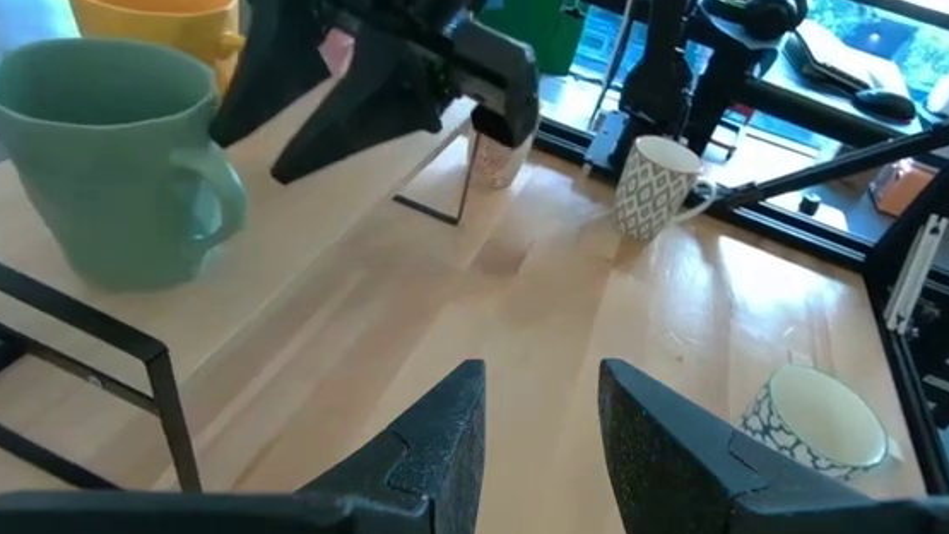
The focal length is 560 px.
### Can you estimate how wide the green mug located at (98, 105) actually is?
0.089 meters

### From the camera, how far is the green mug located at (98, 105)?
0.272 meters

### What distance is the grey-patterned mug located at (809, 416) from the camera at?
0.418 meters

### Give an estimate of the distance between the green mug located at (98, 105) and the grey-patterned mug located at (809, 416).
0.500 meters

